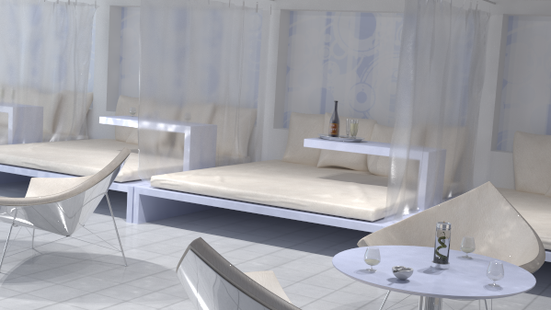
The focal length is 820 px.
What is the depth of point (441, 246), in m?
3.337
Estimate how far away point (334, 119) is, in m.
6.687
